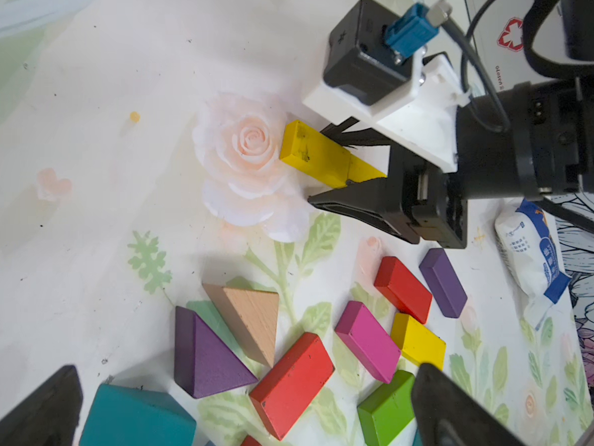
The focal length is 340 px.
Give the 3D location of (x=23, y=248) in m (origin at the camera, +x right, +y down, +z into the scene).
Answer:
(-0.138, 0.013, 0.155)

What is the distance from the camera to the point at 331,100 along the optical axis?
6.83 inches

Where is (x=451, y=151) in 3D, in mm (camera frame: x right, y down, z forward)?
(86, -39, 203)

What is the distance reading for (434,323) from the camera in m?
0.374

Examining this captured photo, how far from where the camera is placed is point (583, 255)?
2.170 feet

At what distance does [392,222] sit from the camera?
23.2 centimetres

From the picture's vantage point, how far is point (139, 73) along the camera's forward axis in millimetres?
199

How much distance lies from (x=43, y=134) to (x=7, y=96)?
2.4 centimetres

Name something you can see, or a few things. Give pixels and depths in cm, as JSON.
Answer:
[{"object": "purple brick", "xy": [443, 282], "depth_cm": 36.6}]

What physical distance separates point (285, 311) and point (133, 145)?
0.500ft

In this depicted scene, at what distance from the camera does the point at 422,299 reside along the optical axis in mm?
340

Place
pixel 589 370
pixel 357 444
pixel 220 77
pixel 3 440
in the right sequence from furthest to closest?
pixel 589 370 > pixel 357 444 > pixel 220 77 > pixel 3 440

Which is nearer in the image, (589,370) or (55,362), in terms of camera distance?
(55,362)

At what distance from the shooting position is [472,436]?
3.24 inches

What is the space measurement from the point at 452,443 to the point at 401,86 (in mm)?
138

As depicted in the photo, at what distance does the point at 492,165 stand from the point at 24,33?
268 millimetres

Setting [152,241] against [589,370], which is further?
[589,370]

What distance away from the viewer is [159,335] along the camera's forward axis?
0.197 metres
